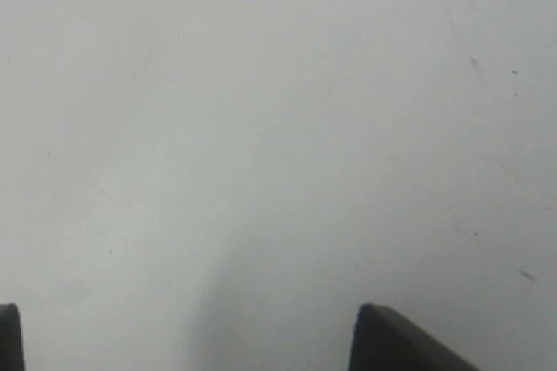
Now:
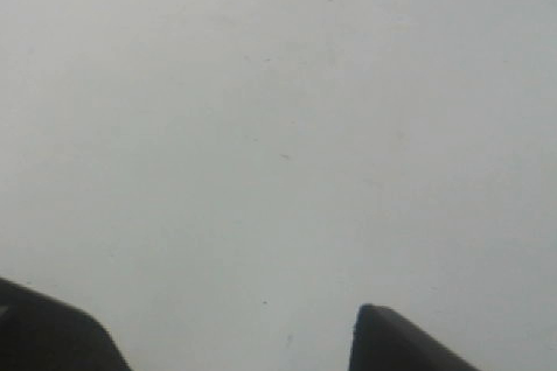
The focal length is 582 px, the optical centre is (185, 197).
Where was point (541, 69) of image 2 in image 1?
out of view
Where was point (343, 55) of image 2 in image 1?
out of view
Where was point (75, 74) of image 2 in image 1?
[135, 75]
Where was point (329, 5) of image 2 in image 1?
out of view
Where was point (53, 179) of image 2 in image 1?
[90, 263]
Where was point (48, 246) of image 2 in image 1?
out of view
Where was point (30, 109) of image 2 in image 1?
[60, 132]
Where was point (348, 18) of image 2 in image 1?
out of view
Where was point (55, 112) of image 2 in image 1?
[99, 143]
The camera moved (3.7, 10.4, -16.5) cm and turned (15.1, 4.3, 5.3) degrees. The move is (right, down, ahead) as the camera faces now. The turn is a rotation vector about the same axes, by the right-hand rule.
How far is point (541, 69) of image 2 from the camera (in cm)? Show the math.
In image 1: out of view, so can't triangulate
Estimated depth ≈ 38.7 cm
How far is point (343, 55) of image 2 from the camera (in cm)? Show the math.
In image 1: out of view, so can't triangulate
Estimated depth ≈ 40.1 cm
